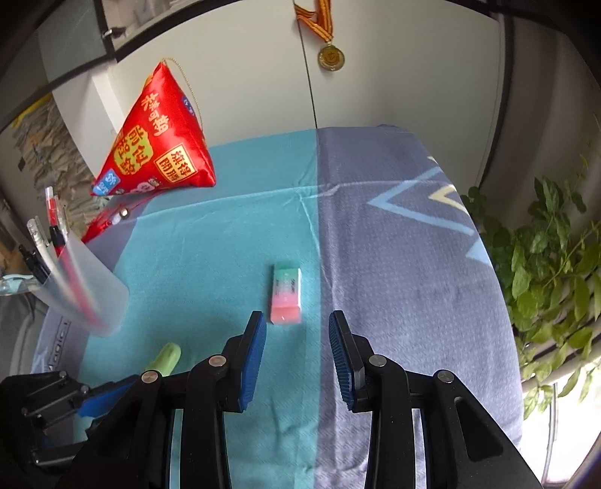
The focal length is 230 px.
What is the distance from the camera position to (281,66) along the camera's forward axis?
15.45 inches

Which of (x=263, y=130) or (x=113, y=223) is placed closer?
(x=113, y=223)

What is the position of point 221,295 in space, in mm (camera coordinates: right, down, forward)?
(-62, 30, 177)

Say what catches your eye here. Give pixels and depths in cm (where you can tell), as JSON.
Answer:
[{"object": "medal", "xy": [331, 56]}, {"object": "green-and-pink eraser", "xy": [286, 293], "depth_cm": 15.7}, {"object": "table", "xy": [394, 226], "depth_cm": 18.9}, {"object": "green plant", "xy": [552, 263]}]

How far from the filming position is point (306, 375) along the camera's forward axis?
13.0 centimetres

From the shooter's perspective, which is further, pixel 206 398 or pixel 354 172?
pixel 354 172

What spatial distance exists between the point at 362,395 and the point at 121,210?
1.358ft

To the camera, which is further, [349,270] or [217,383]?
[349,270]

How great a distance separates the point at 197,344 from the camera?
0.15m

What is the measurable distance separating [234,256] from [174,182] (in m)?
0.17

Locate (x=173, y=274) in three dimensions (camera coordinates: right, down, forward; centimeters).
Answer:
(-12.0, 1.6, 20.0)

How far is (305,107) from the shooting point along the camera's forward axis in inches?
18.76

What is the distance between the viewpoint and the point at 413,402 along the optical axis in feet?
0.21

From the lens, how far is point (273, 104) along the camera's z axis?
1.550 ft

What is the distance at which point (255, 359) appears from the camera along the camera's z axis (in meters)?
0.09

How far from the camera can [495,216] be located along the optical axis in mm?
562

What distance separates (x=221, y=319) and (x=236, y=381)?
0.10 m

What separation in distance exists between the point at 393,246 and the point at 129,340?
0.25 meters
